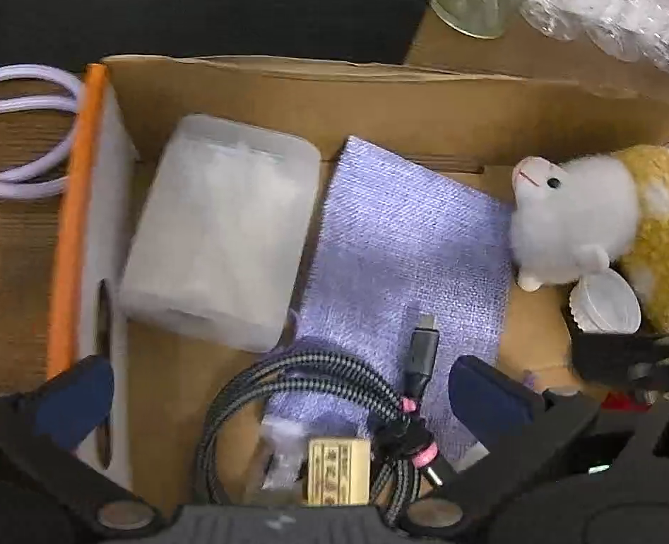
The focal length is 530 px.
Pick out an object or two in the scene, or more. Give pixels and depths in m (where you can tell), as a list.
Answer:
- coiled braided cable (328, 364)
- small wooden block (338, 472): 0.186 m
- clear tissue pack (215, 232)
- purple cloth (405, 253): 0.240 m

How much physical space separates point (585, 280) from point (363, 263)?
114mm

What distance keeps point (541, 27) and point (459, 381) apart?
32.5 cm

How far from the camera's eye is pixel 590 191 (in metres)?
0.23

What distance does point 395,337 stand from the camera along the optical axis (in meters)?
0.22

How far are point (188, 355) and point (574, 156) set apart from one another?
0.23 metres

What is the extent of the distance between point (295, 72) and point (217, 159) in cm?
4.7

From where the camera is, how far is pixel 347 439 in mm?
196

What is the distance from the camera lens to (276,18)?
247 millimetres

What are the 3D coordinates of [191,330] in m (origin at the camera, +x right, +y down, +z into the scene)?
(-0.056, 0.024, 0.203)

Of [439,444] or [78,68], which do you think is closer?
[439,444]

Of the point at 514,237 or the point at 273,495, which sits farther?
the point at 514,237

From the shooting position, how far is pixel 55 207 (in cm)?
22.3

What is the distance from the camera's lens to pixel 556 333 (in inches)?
9.83

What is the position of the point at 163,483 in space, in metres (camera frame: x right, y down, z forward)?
(-0.065, 0.085, 0.189)

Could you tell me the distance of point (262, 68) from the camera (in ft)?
0.64

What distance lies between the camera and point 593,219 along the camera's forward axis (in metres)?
0.23

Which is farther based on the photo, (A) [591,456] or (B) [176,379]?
(B) [176,379]
